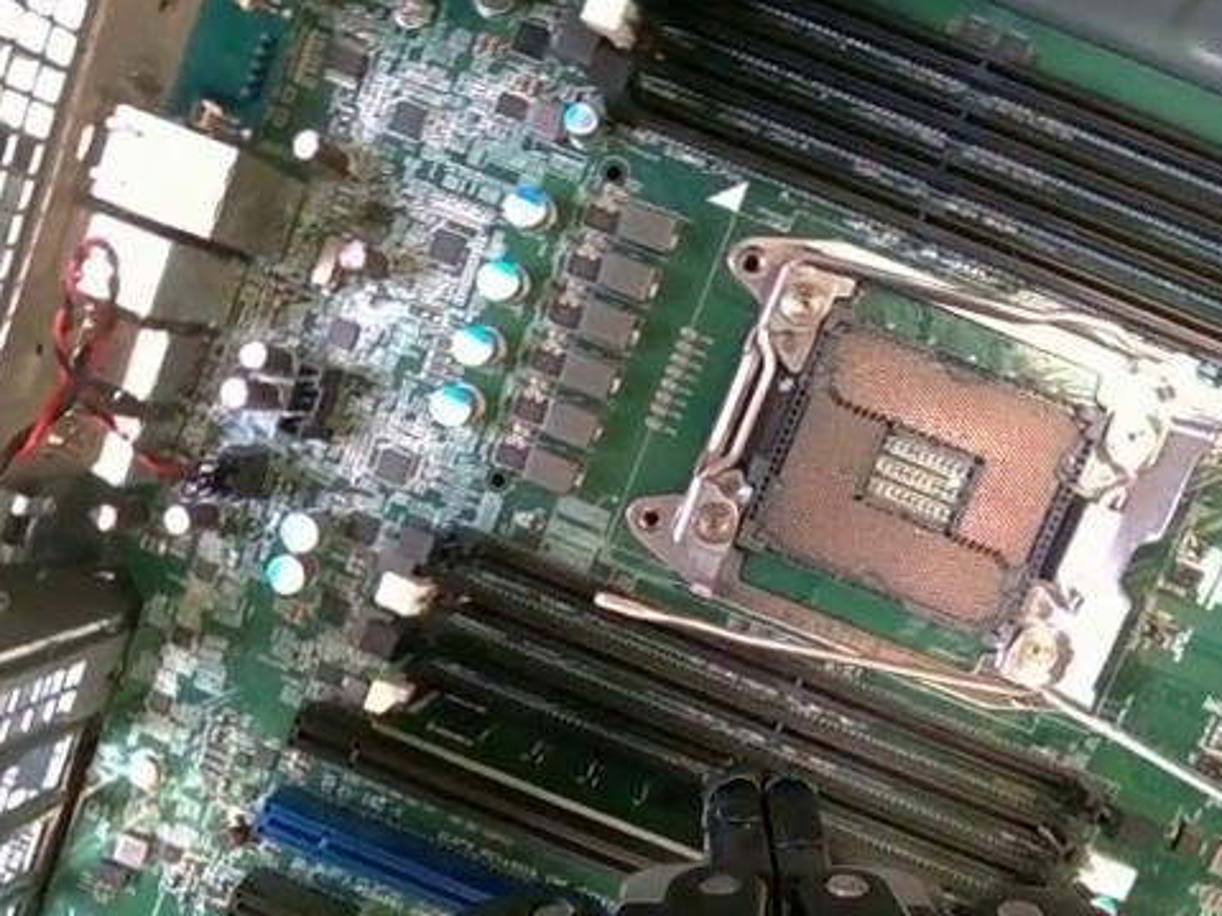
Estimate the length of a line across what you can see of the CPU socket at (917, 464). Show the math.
Real size ≈ 8.4 cm
Endpoints: (729, 395), (1136, 545)
Size in pixels = √((1136 - 729)² + (545 - 395)²) = 434 px
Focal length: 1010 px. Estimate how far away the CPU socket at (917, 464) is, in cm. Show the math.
Depth = focal length × real size / size in pixels = 1010 × 8.4 / 434 = 19.5 cm
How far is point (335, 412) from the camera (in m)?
0.208
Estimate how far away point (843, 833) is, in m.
0.209
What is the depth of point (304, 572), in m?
0.205
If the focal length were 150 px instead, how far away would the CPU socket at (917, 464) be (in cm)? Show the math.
Depth = focal length × real size / size in pixels = 150 × 8.4 / 434 = 2.9 cm
